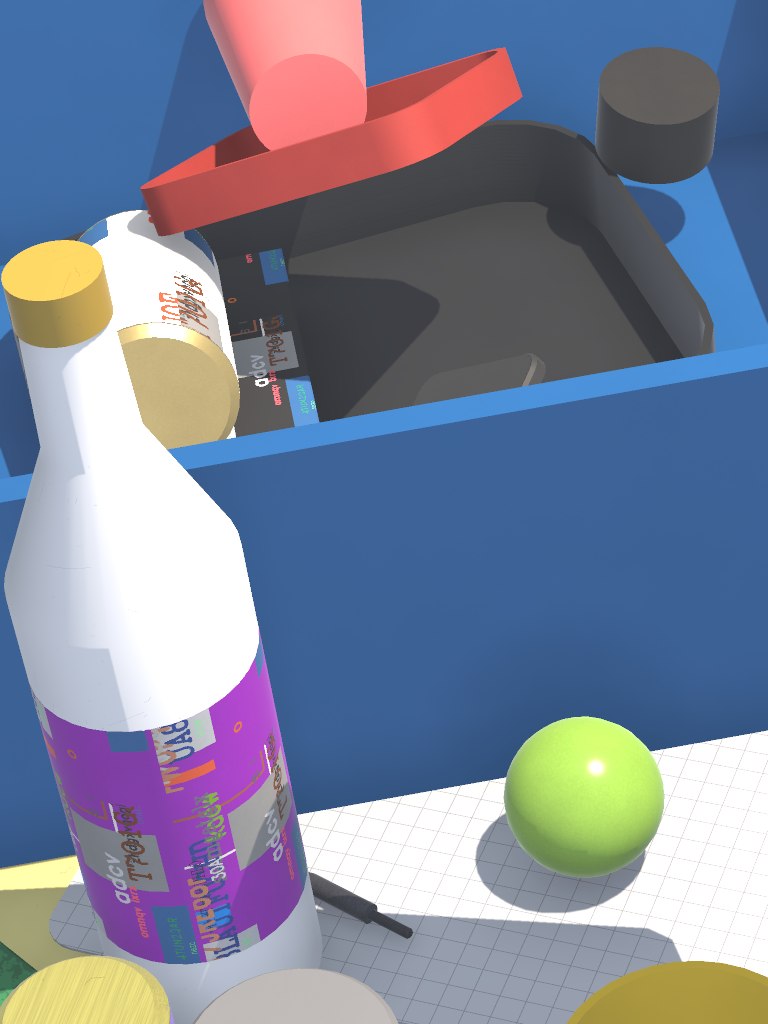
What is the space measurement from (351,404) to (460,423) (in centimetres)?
28.5

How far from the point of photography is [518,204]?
1.388 meters

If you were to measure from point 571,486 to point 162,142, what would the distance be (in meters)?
0.416

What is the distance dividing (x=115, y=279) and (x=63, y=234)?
21.3cm

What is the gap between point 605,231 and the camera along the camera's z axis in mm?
1355

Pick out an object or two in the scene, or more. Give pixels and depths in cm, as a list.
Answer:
- ball (584,797): 103.5 cm
- tray (336,151): 116.7 cm

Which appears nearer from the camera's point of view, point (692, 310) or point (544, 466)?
point (544, 466)

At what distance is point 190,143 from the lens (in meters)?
1.378

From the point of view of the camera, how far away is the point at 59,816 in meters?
1.099

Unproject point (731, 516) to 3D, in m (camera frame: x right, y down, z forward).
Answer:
(0.121, 0.002, 1.048)

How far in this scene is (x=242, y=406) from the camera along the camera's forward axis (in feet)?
4.066

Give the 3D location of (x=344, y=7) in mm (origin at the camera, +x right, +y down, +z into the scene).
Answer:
(-17, -213, 1267)

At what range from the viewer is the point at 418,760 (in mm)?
1104

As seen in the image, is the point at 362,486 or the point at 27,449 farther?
the point at 27,449

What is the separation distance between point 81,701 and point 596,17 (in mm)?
547

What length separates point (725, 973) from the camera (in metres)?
0.926

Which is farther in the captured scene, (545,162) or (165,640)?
(545,162)

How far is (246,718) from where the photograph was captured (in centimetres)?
96.1
